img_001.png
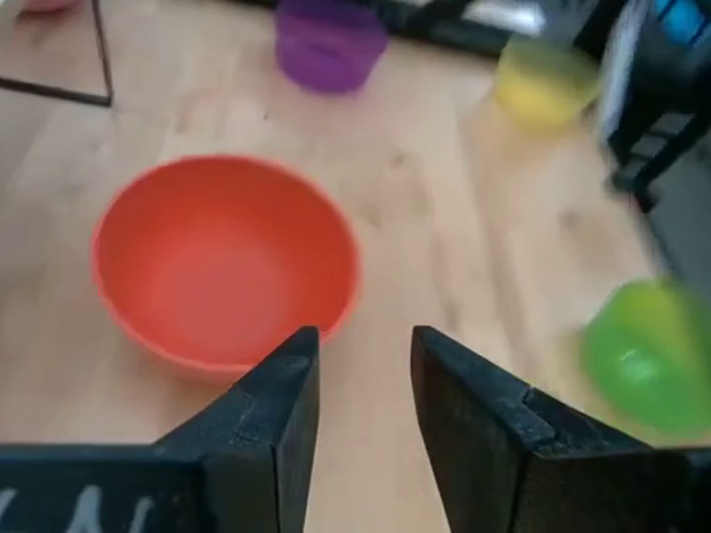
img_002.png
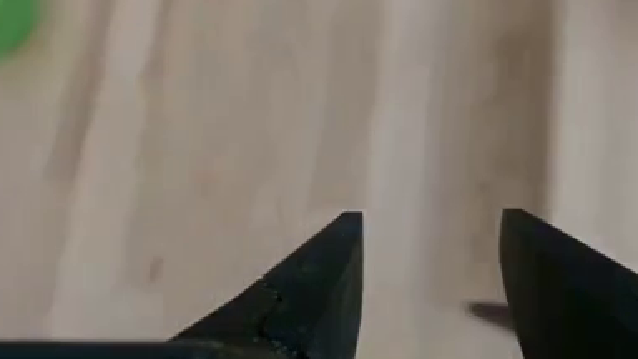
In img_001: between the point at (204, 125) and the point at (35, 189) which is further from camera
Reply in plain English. Of the two, the point at (204, 125) and the point at (35, 189), the farther is the point at (204, 125).
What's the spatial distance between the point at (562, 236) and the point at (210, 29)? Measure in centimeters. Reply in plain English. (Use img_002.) The 3D distance between the point at (562, 236) and the point at (210, 29) comes to 43.6 centimeters.
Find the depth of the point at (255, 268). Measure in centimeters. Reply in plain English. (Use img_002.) Seen from the camera, the point at (255, 268) lies at a depth of 45.6 centimeters.
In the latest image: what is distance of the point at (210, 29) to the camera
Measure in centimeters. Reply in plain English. The point at (210, 29) is at a depth of 47.7 centimeters.
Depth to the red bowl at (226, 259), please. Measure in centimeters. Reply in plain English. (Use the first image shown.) The image puts the red bowl at (226, 259) at a depth of 32.5 centimeters.
